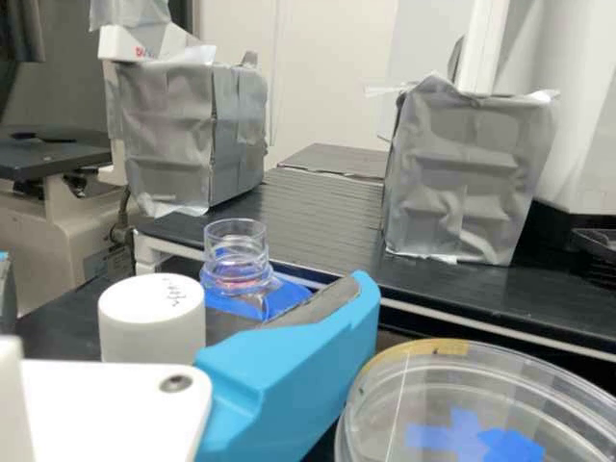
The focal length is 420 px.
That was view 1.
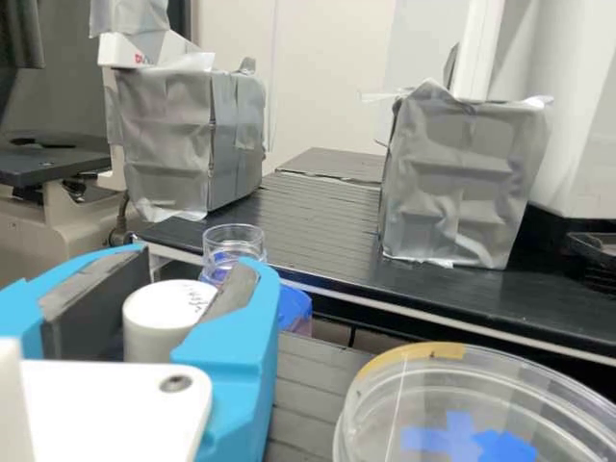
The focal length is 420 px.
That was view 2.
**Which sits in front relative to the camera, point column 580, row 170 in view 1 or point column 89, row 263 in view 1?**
Point column 580, row 170 in view 1

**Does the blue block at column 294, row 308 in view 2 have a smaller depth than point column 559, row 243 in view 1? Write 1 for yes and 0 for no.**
1

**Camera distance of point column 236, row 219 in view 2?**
35.4 cm

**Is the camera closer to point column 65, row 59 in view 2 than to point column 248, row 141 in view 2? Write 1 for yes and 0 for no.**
0

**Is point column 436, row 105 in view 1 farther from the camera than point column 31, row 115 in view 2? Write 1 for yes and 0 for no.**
0

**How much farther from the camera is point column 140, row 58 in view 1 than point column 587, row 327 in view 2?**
10.2 cm

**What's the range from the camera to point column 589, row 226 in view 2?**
30.5 cm

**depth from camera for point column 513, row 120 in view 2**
26.7 cm

